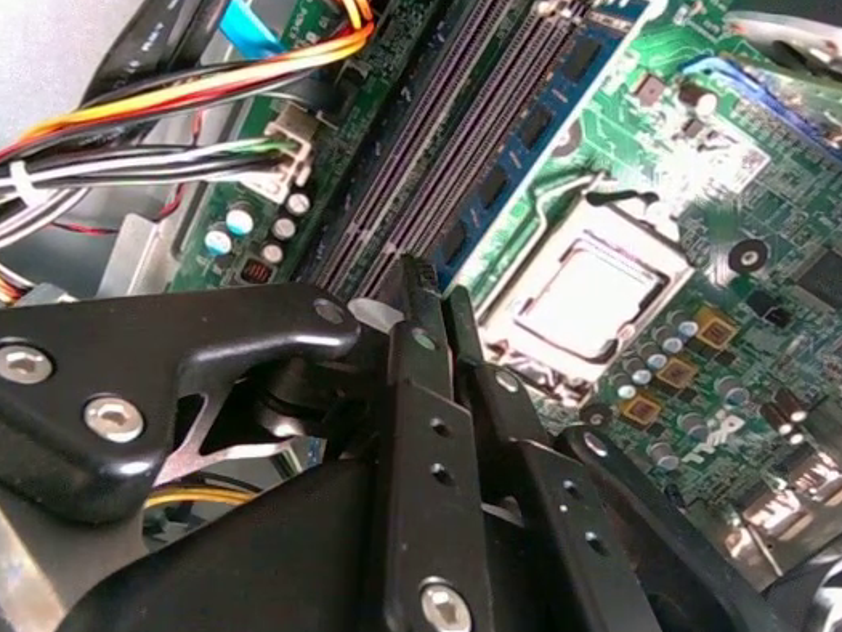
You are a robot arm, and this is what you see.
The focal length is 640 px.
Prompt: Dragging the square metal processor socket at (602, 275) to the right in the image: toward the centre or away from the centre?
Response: away from the centre

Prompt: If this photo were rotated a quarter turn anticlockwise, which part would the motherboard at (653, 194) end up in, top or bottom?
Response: top

